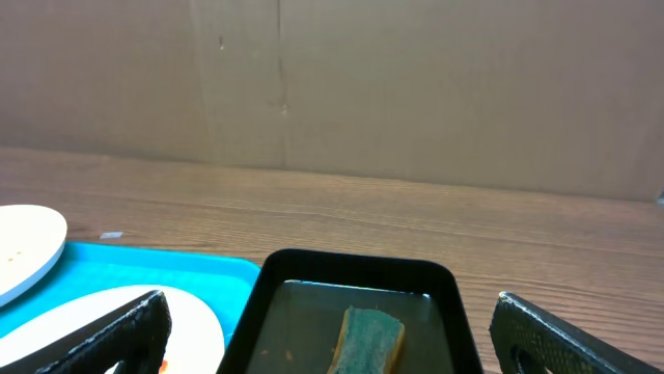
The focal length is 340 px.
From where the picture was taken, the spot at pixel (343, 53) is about 54 cm away.
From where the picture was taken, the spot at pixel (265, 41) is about 55 cm away.
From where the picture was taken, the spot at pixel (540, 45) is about 50 cm away.
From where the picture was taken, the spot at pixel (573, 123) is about 54 cm away.
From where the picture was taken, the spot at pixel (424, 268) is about 34 cm away.
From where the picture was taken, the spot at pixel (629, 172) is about 56 cm away.
